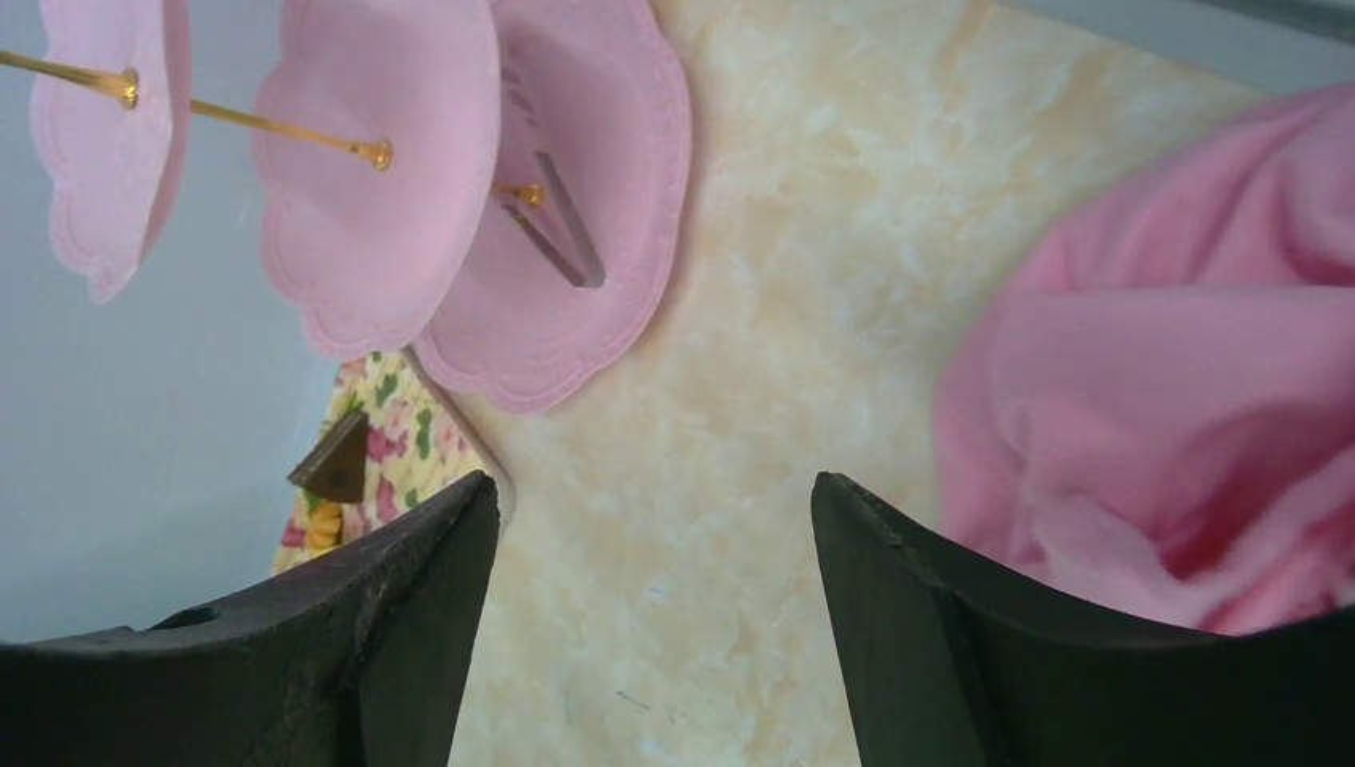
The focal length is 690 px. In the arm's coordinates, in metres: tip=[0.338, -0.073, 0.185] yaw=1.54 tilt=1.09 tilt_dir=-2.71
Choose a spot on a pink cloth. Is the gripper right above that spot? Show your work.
Pink cloth: pixel (1144, 398)
Where the gripper would land: (931, 455)
Error right in the picture ≈ 0.080 m
Error up in the picture ≈ 0.018 m
Picture right, in the arm's axes = (cos(yaw), sin(yaw)) = (cos(1.54), sin(1.54)) = (0.031, 1.000)
Picture up, in the arm's axes = (-sin(yaw), cos(yaw)) = (-1.000, 0.031)
Move = error right · picture right + error up · picture up = 0.080 · (0.031, 1.000) + 0.018 · (-1.000, 0.031) = (-0.016, 0.081) m
Target = tip + move = (0.338, -0.073) + (-0.016, 0.081) = (0.322, 0.008) m
Distance to move = √((-0.016)² + 0.081²) = 0.083 m
Lined up (within 0.02 m)? 0.083 ≥ 0.02, so no
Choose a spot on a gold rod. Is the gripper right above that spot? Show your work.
Gold rod: pixel (115, 83)
Where the gripper would land: (931, 455)
Error right in the picture ≈ -0.214 m
Error up in the picture ≈ 0.134 m
Picture right, in the arm's axes = (cos(yaw), sin(yaw)) = (cos(1.54), sin(1.54)) = (0.031, 1.000)
Picture up, in the arm's axes = (-sin(yaw), cos(yaw)) = (-1.000, 0.031)
Move = error right · picture right + error up · picture up = -0.214 · (0.031, 1.000) + 0.134 · (-1.000, 0.031) = (-0.141, -0.210) m
Target = tip + move = (0.338, -0.073) + (-0.141, -0.210) = (0.197, -0.283) m
Distance to move = √((-0.141)² + (-0.210)²) = 0.253 m
Lined up (within 0.02 m)? 0.253 ≥ 0.02, so no
